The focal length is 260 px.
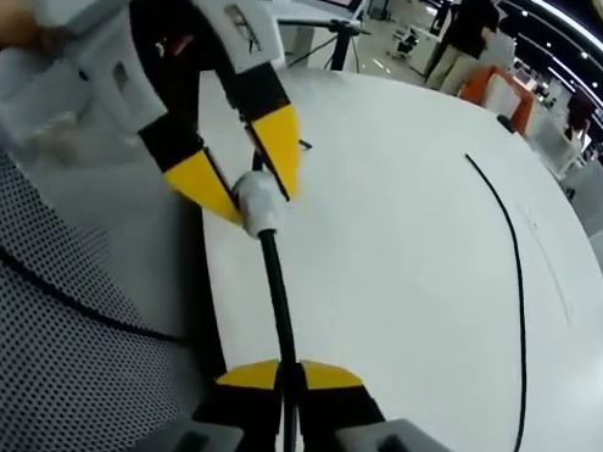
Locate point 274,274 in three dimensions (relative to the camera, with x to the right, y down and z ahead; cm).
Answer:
(-1.2, 2.1, 11.1)

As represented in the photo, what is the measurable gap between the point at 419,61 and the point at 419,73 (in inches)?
9.07

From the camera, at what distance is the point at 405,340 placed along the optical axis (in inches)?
8.18

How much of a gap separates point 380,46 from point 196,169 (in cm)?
559.8

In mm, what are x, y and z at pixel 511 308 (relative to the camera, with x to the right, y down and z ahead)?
(286, 103, 249)

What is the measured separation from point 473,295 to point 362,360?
16.7cm

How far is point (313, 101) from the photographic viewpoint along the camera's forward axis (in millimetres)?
420

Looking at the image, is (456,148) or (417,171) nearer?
(417,171)

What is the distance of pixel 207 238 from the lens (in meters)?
0.23

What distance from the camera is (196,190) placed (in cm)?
10.7

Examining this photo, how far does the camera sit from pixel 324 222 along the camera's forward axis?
267 mm

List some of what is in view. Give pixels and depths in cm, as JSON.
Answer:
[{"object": "gland", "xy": [260, 204], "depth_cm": 10.9}]

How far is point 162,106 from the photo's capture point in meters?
0.09

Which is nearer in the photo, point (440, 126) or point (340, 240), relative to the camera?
point (340, 240)

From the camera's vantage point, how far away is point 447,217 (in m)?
0.31

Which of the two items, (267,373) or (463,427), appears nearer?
(267,373)

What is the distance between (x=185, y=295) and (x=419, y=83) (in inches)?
161.82

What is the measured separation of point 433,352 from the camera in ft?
0.67
